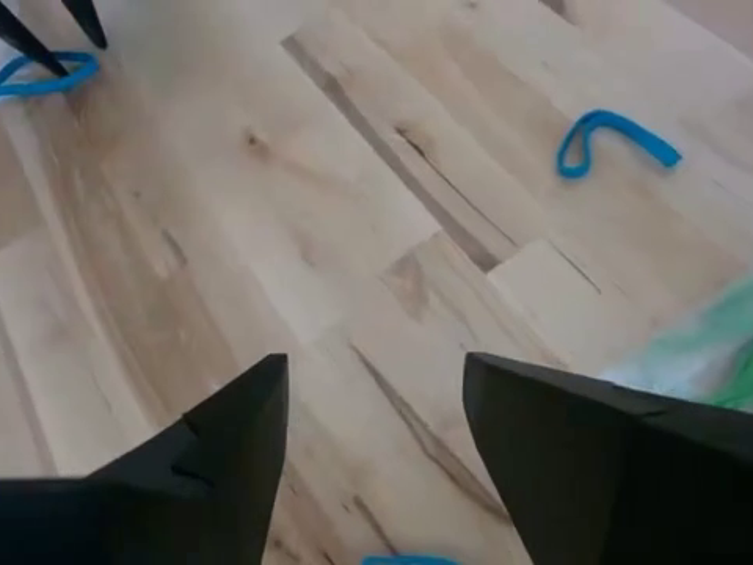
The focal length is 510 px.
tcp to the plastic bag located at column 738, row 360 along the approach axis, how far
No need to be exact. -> 0.08 m
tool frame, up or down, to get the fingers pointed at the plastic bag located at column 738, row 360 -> Down
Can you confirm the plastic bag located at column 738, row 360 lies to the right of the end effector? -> Yes
